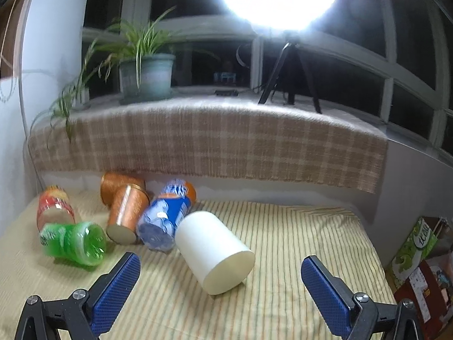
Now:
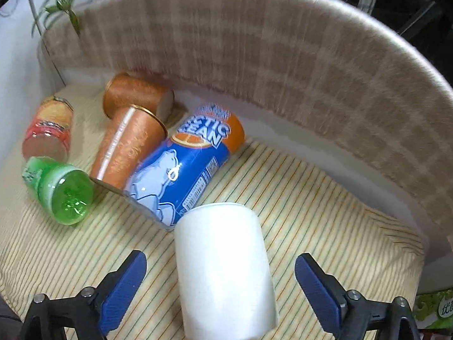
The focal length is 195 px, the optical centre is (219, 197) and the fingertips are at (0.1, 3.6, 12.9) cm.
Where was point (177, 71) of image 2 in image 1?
[147, 166]
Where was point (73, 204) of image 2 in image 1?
[95, 248]
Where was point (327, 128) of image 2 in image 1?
[238, 172]
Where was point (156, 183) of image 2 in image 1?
[159, 213]
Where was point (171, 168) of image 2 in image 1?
[165, 206]
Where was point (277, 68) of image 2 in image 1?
[203, 149]
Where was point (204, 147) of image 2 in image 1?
[178, 198]
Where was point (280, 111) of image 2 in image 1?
[211, 173]
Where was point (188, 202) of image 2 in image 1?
[177, 222]
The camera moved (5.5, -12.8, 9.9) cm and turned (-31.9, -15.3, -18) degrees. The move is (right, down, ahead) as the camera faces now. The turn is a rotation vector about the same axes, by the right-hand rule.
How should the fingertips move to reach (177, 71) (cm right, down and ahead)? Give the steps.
Same point in image 1: (147, 166)
Lens distortion: too large to triangulate
Estimated depth ≈ 19.8 cm
Right of the camera ≈ -5.1 cm
Down from the camera ≈ -15.4 cm
From the fingertips = (right, down, depth) − fingertips = (-5.1, -15.4, 19.8) − (0.1, 3.6, 12.9) = (-5.2, -19.0, 6.9) cm
Between the fingers? no
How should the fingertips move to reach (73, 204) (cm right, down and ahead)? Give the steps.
Same point in image 1: (95, 248)
Lens distortion: significant, but it mostly cancels in the depth
Corrected for the turn = (95, 248) rotated by (31.9, 15.3, 18) degrees = (162, 107)
Shift in y = 107 − 204 = -97 px
Pixels from centre = 107 − 197 = -90 px
Depth = (focal length × move down − pixels from centre × move ahead) ÷ shift = (195 × (-12.8) − (-90) × 9.9) ÷ (-97) = (-2496 − (-891)) ÷ (-97) = -1605 ÷ (-97) = 16.5 cm
Right of the camera ≈ -15.5 cm
Down from the camera ≈ 0.7 cm
From the fingertips = (right, down, depth) − fingertips = (-15.5, 0.7, 16.5) − (0.1, 3.6, 12.9) = (-15.6, -2.9, 3.6) cm
Between the fingers? no
